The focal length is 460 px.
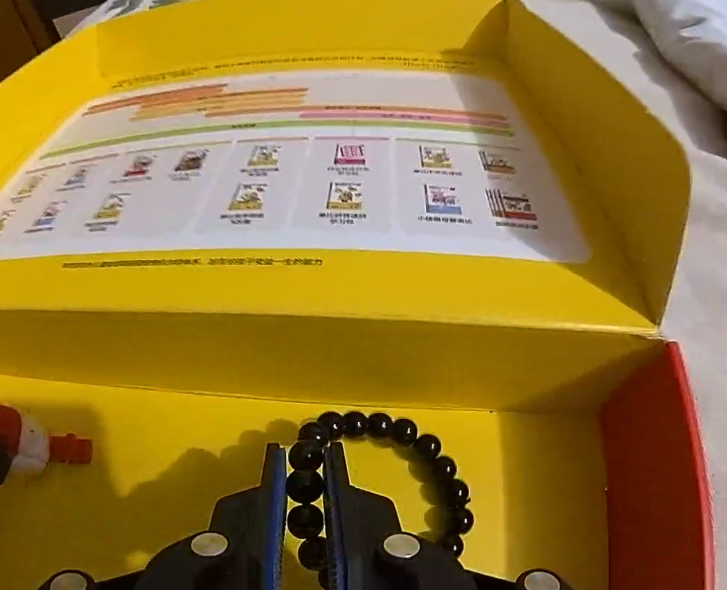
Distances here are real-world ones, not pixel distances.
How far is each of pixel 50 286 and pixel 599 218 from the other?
20.9 centimetres

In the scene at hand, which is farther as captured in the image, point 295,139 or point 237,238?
point 295,139

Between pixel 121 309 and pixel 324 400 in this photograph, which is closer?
pixel 121 309

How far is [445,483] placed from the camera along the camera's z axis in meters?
0.144

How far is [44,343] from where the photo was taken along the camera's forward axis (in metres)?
0.148

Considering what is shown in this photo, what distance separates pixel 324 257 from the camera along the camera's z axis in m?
0.144

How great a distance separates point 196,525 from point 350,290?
0.097 meters

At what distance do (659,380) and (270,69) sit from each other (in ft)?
0.904

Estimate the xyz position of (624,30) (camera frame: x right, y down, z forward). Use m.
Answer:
(0.289, -0.289, 0.375)

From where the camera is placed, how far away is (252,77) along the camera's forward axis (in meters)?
0.263

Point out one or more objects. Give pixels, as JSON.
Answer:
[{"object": "black bead bracelet", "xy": [430, 461]}]

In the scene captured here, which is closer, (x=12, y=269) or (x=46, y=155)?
(x=12, y=269)

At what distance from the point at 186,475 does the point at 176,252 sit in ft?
0.266

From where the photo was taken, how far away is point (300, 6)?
0.918ft

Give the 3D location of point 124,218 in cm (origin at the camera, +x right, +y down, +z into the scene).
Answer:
(-9.4, -3.3, 16.4)

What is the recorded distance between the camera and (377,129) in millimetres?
203

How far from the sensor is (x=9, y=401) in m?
0.167

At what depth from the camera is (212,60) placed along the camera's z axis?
29.7 centimetres
